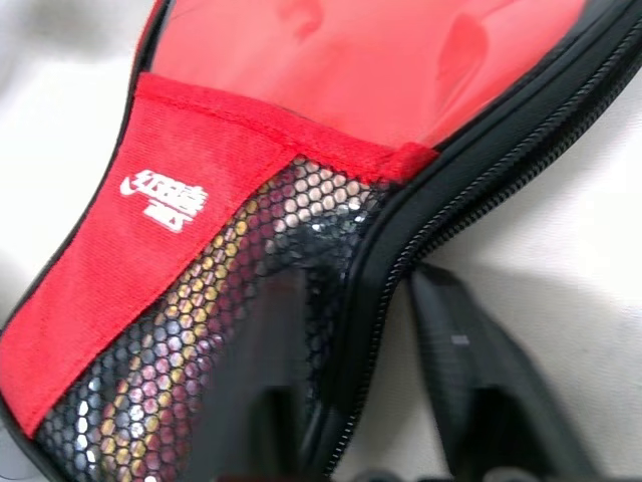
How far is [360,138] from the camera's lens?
9.9cm

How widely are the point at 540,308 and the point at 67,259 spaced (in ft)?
0.491

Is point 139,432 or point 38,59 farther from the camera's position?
point 38,59

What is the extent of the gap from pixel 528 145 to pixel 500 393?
0.173ft

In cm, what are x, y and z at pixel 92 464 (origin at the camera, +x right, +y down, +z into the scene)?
(-5.8, 5.8, 10.2)

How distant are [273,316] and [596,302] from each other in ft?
0.258

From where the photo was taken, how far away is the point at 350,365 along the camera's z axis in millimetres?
91

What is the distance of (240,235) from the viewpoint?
0.348 feet

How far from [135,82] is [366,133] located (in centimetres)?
10.0

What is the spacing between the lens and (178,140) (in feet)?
0.413

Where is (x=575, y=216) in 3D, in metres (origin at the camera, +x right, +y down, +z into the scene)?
(0.067, -0.006, 0.101)

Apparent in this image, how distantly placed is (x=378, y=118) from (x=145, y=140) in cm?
8.2

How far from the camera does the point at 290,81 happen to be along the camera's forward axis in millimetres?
116

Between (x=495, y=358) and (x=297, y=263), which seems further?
(x=297, y=263)

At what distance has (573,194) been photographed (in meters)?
0.102

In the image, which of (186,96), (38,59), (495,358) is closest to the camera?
(495,358)

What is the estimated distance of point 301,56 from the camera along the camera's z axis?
0.118m

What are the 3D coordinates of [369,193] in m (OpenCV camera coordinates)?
(0.013, -0.011, 0.093)

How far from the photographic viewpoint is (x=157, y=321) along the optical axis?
4.24 inches

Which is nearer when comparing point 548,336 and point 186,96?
point 548,336

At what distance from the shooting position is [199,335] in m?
0.104

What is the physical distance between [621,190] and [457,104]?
49 mm

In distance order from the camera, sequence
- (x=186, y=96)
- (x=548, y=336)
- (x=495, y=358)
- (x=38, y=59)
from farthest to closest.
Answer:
(x=38, y=59) → (x=186, y=96) → (x=548, y=336) → (x=495, y=358)
